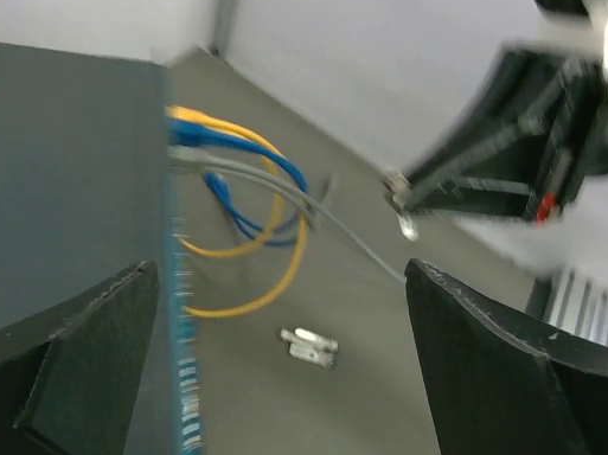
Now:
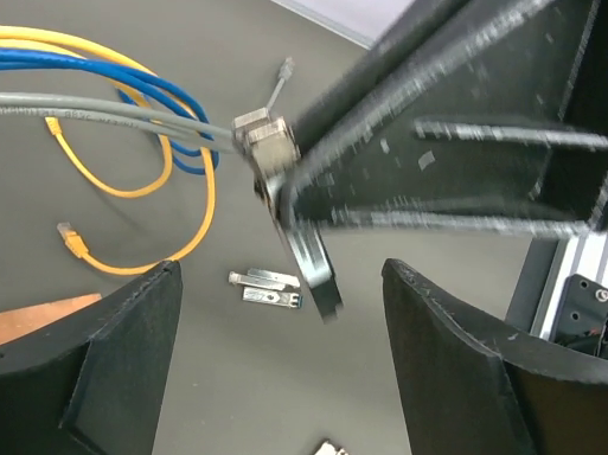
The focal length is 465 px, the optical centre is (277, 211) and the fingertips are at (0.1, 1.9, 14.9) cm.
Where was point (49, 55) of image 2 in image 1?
[239, 140]
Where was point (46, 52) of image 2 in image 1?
[238, 138]
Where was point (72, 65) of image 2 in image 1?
[249, 148]
